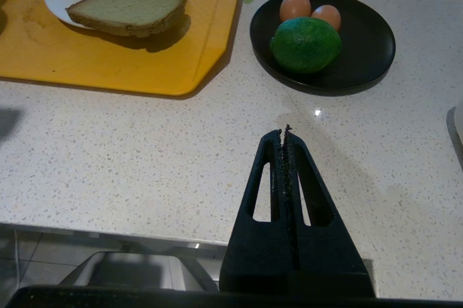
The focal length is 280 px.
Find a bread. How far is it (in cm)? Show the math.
Position in the image: (139, 18)
Opposite edges: (70, 18), (180, 18)
Size in the image = 180 - 70 = 110 px
Physical size ≈ 14.5 cm
Distance = focal length · physical size / size in the image = 280 · 14.5 / 110 = 36.9 cm
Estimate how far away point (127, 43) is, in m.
0.383
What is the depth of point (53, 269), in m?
0.997
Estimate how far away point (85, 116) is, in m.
0.327
